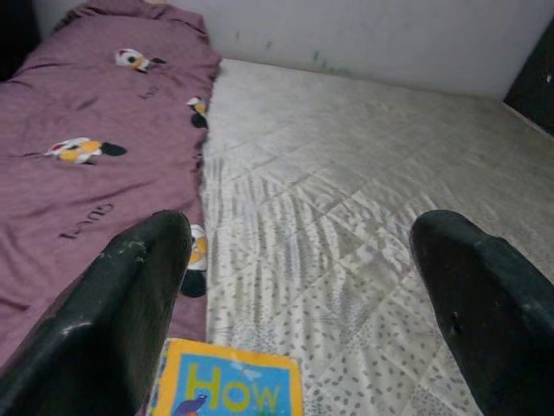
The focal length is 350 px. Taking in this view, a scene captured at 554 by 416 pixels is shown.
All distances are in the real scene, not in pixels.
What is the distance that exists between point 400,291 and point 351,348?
14.3cm

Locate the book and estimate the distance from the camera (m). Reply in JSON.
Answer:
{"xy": [221, 390], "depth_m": 0.377}

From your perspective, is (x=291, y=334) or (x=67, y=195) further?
(x=67, y=195)

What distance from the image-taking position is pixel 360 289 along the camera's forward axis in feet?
1.789

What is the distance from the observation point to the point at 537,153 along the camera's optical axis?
3.653ft

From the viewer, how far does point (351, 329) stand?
48.5 cm

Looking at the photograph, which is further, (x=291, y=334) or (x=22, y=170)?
(x=22, y=170)

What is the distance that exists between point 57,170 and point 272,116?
0.539 m

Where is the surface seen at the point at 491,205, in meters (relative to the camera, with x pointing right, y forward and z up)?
(0.489, 0.812, 0.007)

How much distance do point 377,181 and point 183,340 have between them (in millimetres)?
557

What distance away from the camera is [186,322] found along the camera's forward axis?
1.406 feet

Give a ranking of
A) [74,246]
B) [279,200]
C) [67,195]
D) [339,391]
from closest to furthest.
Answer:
[339,391]
[74,246]
[67,195]
[279,200]

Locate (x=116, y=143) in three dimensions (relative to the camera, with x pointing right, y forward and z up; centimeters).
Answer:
(-32.0, 69.0, 12.8)

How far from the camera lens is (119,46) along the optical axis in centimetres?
98.1

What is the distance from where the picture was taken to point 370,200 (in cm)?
73.7

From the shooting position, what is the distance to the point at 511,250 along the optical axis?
6.9 centimetres

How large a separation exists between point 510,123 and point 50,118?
4.703 feet

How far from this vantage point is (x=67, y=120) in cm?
72.0
